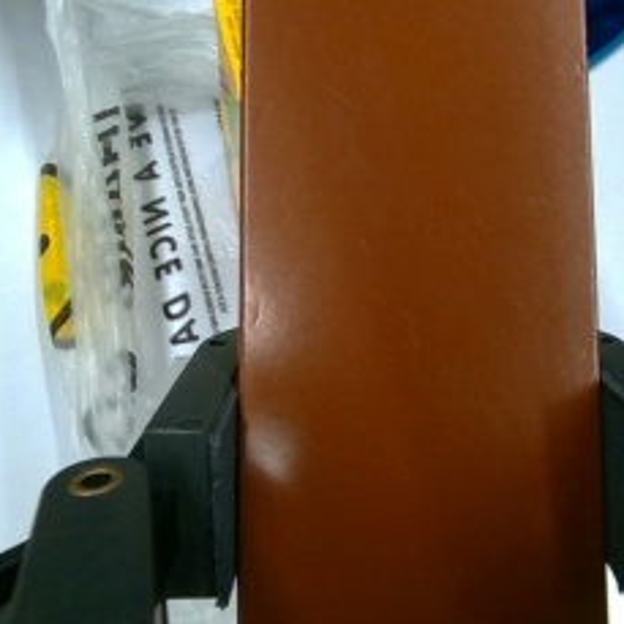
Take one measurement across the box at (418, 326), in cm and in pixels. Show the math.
Physical span: about 4.7 cm
Edges: (243, 326), (595, 326)
Apparent span = 595 - 243 = 352 px
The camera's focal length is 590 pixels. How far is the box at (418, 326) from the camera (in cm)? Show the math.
Depth = focal length * physical span / apparent span = 590 * 4.7 / 352 = 7.9 cm
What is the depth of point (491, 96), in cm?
8.0
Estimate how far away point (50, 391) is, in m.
0.28
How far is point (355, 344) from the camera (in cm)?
7.8
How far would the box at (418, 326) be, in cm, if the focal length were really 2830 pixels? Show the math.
Depth = focal length * physical span / apparent span = 2830 * 4.7 / 352 = 37.8 cm
